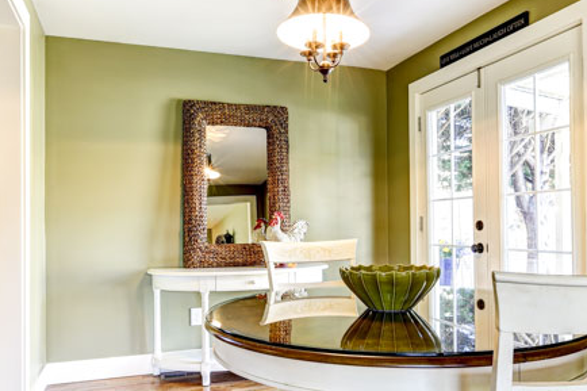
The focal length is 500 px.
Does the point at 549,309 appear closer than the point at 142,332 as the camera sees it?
Yes

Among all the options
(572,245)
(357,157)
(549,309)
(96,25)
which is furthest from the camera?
(357,157)

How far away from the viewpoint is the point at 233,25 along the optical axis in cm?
327

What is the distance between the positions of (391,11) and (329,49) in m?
1.16

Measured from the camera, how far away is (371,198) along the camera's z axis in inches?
164

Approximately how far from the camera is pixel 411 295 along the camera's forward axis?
4.86ft

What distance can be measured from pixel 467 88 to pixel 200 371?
254cm

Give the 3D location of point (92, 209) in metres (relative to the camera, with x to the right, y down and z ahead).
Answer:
(-1.37, 0.10, 3.47)

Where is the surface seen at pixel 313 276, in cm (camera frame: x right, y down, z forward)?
(14, 57, 343)

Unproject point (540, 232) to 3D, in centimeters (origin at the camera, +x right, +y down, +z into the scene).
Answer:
(134, 20, 264)

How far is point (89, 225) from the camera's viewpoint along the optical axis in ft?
11.3

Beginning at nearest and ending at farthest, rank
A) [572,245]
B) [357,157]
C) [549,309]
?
[549,309] < [572,245] < [357,157]

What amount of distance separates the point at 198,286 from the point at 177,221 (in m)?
0.60

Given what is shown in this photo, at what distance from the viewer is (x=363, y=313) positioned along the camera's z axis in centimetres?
155

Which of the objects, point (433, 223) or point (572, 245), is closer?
point (572, 245)

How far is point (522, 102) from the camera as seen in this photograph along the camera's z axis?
2.81 metres

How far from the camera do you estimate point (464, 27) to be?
3.29 meters

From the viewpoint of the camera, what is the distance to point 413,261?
3770 millimetres

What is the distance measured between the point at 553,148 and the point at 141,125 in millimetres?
2652

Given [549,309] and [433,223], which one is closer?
[549,309]

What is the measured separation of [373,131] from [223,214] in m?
1.46

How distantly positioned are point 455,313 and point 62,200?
2.70 m

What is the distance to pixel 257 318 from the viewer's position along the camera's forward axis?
59.2 inches
